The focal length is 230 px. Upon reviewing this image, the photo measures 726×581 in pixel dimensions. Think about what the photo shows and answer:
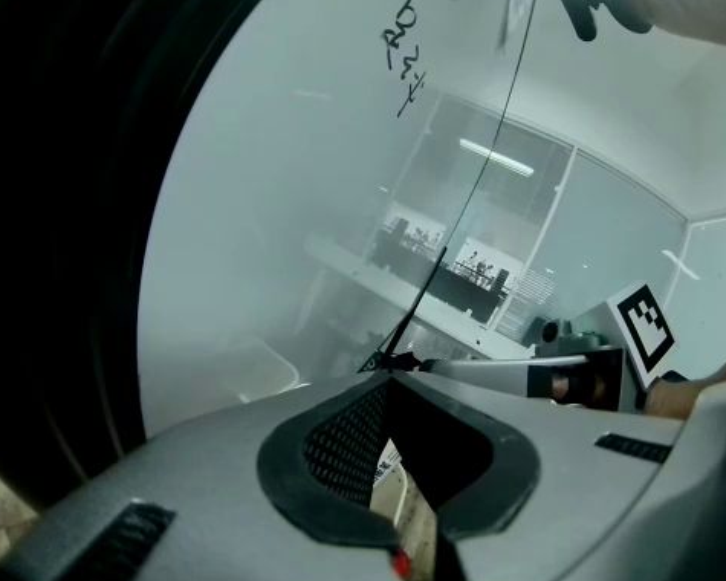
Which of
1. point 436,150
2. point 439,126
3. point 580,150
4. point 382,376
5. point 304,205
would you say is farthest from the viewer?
point 580,150

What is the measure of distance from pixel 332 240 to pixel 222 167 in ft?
0.209

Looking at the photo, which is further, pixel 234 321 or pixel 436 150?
pixel 436 150

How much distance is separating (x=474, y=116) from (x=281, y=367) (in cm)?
34.3

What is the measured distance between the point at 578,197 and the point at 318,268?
2091 millimetres

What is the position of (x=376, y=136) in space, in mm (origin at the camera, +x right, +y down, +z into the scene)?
(5, -63, 82)

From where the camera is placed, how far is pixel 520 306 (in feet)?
5.007

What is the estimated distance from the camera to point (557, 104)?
1.114m

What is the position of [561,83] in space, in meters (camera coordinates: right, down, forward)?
(1.658, -1.702, 1.041)

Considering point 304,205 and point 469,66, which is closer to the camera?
point 304,205

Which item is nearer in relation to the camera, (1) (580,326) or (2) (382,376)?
(2) (382,376)

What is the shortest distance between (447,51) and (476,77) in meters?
0.106

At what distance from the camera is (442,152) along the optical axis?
182 mm

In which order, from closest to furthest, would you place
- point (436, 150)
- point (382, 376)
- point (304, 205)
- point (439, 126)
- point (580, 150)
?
point (304, 205), point (382, 376), point (439, 126), point (436, 150), point (580, 150)

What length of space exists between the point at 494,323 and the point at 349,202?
6.107 feet

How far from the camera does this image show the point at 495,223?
152.0cm

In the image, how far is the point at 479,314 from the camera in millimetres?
1656

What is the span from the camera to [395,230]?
0.185 metres

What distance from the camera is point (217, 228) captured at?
0.049 metres

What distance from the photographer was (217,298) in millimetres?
61

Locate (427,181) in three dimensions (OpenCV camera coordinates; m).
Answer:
(0.058, -0.100, 0.190)

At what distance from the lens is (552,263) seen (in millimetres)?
1387

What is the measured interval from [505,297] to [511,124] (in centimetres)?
140.7
